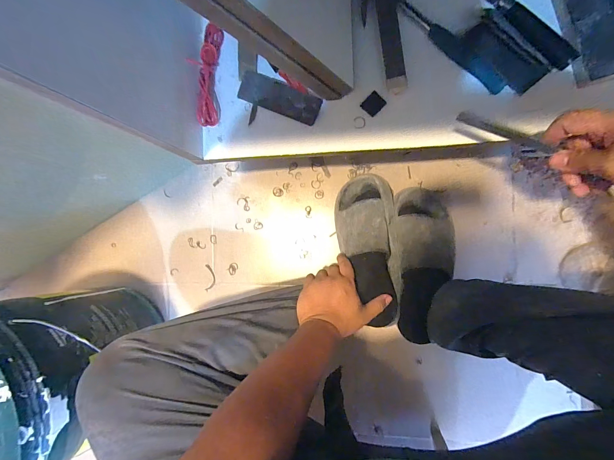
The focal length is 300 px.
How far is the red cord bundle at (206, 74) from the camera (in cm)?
46.2
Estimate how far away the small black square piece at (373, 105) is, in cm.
44.1
